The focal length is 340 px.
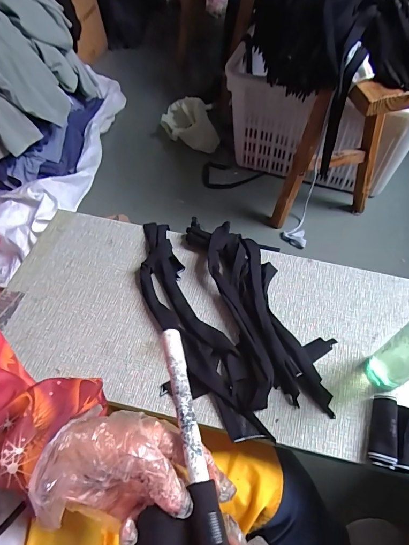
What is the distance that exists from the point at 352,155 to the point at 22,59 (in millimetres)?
1056

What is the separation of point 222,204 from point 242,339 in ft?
3.101

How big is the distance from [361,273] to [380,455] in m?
0.262

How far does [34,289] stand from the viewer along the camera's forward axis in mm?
518

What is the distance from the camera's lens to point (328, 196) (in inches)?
52.57

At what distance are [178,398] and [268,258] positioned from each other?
30.2 centimetres

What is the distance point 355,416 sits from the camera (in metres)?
0.383

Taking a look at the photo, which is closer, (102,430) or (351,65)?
(102,430)

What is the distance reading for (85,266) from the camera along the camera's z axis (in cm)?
53.3

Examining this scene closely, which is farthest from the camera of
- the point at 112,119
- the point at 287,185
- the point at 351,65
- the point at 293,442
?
the point at 112,119

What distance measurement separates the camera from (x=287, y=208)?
1140 millimetres

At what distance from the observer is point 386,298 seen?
477 millimetres

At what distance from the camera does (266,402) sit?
39.0 centimetres

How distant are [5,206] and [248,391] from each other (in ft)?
3.775

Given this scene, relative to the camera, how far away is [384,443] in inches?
13.77

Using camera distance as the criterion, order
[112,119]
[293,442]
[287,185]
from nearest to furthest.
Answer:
[293,442] < [287,185] < [112,119]

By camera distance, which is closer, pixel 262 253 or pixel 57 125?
pixel 262 253

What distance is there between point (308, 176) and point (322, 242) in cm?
26.9

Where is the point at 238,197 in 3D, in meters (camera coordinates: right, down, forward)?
(0.137, -0.289, 1.325)

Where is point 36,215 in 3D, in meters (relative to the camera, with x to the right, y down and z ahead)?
(-0.550, -0.182, 1.183)

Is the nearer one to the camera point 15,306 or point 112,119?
point 15,306

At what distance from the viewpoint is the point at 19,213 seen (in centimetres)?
119.9

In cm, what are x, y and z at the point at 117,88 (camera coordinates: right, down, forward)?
(-39.7, -85.2, 168.6)
